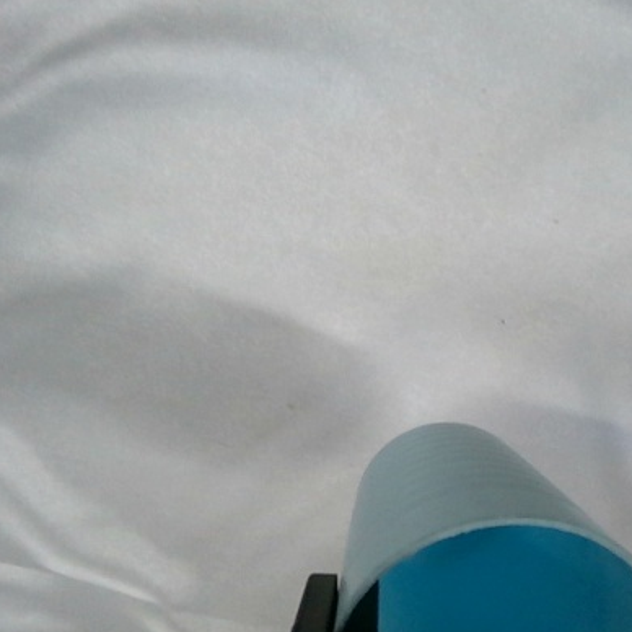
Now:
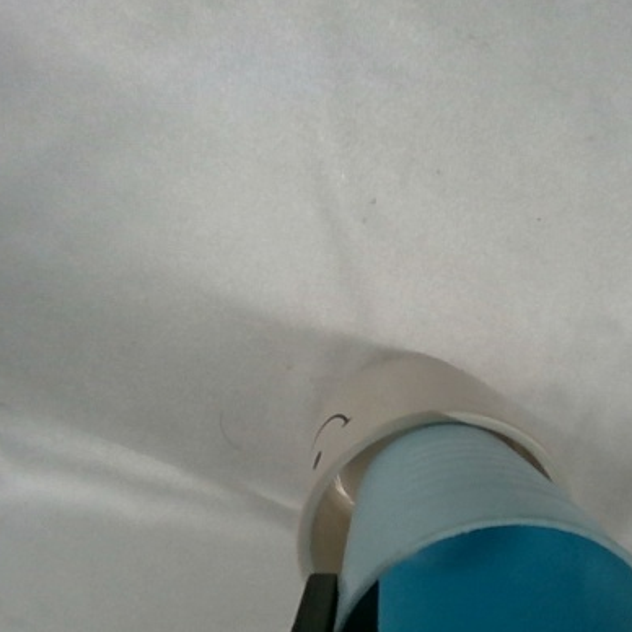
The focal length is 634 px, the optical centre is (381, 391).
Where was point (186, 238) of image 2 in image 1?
hidden
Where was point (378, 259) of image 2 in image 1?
out of view
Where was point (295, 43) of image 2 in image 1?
[599, 371]
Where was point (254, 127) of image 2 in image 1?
[565, 435]
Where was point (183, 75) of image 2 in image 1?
[510, 407]
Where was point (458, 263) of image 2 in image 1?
out of view
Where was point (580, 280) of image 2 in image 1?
out of view
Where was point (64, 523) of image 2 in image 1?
out of view
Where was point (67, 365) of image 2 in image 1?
hidden
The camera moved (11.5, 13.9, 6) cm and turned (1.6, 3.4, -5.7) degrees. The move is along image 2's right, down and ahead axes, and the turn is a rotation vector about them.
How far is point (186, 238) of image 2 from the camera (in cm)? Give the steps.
Match in image 1: hidden, so can't triangulate
Estimated depth: about 25.3 cm
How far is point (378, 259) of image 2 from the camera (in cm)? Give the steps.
Match in image 1: out of view, so can't triangulate
Estimated depth: about 26.3 cm
